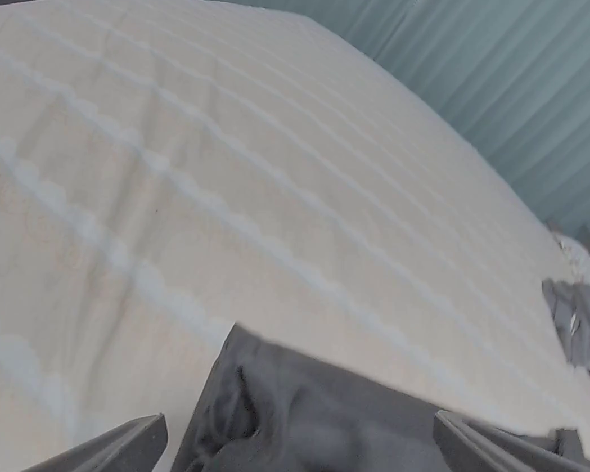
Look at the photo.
Determine whether the spot at pixel (216, 53) or the spot at pixel (234, 293) is closer to the camera.

The spot at pixel (234, 293)

What distance is the spot at pixel (395, 74) from the camera at?

133.9cm

Would the spot at pixel (508, 174) be farther from the viewpoint than the spot at pixel (483, 419)? Answer yes or no.

Yes

